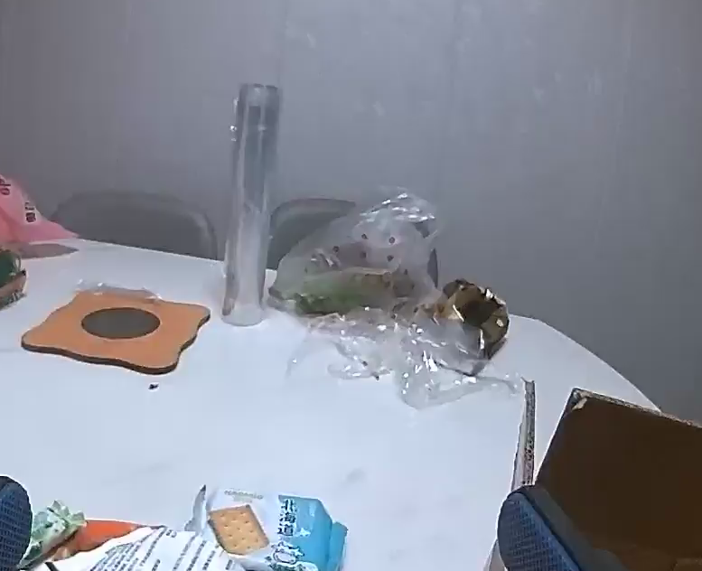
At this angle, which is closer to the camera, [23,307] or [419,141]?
[23,307]

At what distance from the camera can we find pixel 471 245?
4.269 ft

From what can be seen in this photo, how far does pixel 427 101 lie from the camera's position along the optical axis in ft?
3.98

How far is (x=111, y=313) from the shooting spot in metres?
0.64

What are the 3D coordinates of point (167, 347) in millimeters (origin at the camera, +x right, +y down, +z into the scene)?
(-199, 67, 583)

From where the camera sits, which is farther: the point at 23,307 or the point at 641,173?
the point at 641,173

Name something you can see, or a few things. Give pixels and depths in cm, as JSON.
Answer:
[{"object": "cardboard box", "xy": [650, 498], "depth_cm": 22.8}]

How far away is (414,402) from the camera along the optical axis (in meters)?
0.57

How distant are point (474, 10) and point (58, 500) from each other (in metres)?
1.22

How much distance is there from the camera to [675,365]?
132.8 cm

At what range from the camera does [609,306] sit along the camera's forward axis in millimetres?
1303

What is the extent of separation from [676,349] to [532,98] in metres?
0.75

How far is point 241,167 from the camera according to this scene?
63.8 cm

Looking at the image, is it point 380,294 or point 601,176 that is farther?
point 601,176

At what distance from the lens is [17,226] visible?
2.496 feet

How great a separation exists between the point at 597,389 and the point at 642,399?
71mm

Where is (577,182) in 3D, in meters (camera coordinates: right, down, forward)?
(0.541, -0.244, 1.229)

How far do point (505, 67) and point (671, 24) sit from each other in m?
0.47
